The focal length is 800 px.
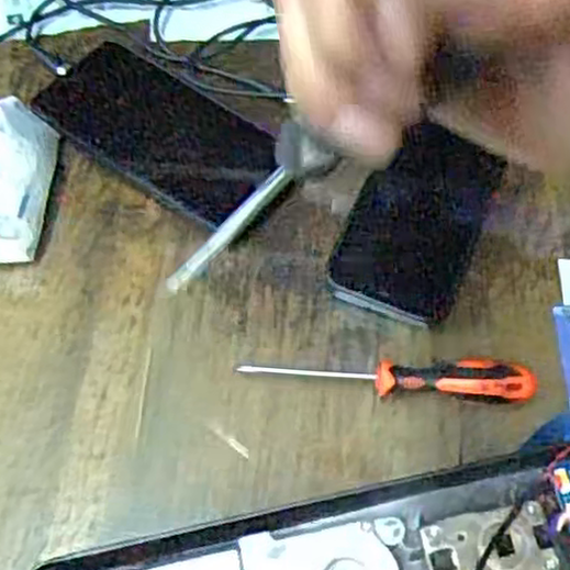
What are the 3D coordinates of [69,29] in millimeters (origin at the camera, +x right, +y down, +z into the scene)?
(-151, -181, 577)

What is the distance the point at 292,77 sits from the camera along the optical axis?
0.201 meters

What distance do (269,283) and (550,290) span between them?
16.7 centimetres

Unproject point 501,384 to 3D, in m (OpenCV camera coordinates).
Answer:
(0.113, 0.052, 0.412)

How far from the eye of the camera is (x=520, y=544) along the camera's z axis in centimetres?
33.2

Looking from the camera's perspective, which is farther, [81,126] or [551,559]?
[81,126]

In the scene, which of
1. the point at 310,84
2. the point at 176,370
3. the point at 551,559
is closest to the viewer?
the point at 310,84

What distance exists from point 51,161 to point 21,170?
0.083ft

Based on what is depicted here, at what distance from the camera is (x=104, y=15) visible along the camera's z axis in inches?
22.89

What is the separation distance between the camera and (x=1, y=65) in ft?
1.843

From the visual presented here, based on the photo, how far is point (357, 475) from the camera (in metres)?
0.413

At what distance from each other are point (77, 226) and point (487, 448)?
0.890ft

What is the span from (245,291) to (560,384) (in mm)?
186

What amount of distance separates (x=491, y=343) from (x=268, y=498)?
0.499ft

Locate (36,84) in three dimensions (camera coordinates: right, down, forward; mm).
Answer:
(-162, -132, 540)

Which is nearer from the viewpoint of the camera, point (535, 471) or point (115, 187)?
point (535, 471)

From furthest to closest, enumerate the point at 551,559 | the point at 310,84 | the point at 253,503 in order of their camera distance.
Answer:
the point at 253,503 → the point at 551,559 → the point at 310,84

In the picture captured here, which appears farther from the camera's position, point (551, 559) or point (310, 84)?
point (551, 559)

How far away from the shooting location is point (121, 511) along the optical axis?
16.06 inches

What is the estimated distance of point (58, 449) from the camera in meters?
0.429

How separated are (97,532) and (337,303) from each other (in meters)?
0.173

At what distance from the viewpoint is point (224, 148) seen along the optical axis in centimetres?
51.3

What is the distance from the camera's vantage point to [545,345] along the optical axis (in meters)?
0.452
